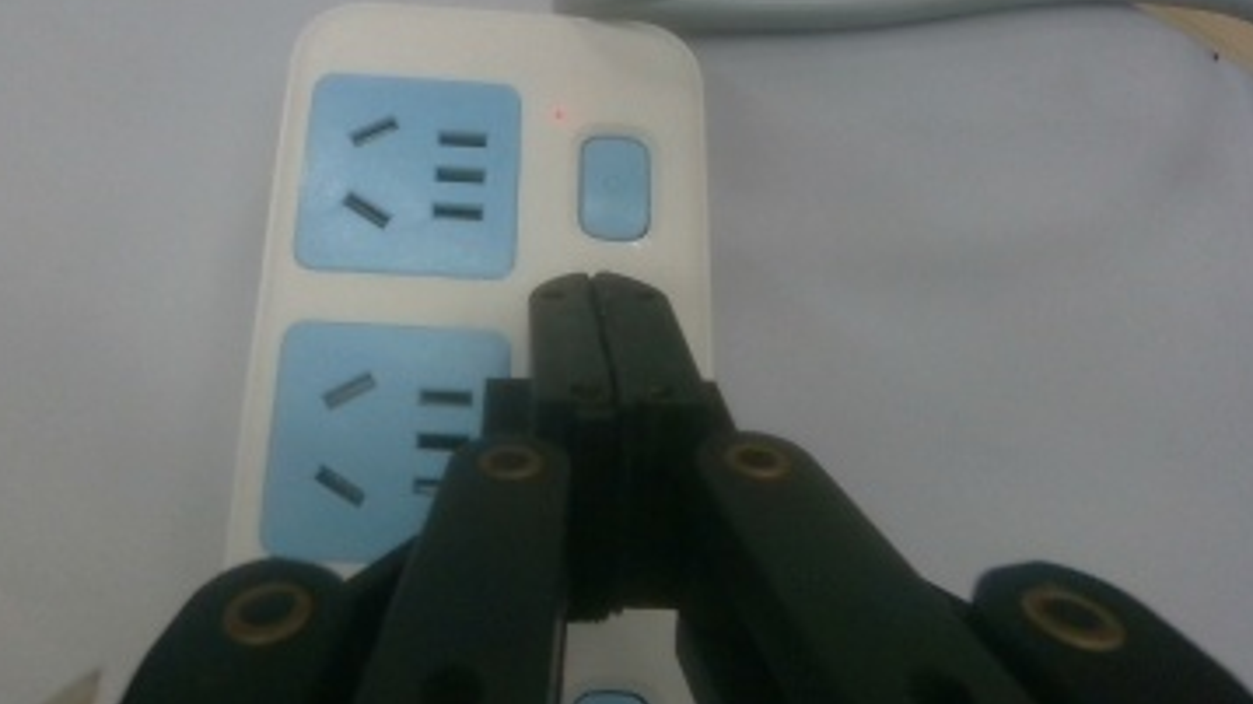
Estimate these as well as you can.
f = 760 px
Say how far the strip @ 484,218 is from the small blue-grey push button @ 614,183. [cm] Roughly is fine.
about 2 cm
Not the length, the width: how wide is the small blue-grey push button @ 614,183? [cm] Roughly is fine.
about 1 cm
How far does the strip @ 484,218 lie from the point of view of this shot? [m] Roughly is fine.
about 0.12 m
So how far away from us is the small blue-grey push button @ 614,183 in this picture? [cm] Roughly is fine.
about 12 cm
